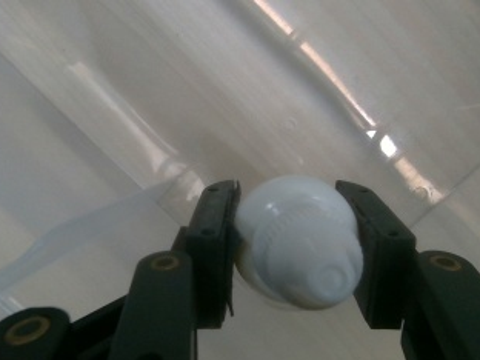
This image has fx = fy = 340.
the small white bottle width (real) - 1.1 inches
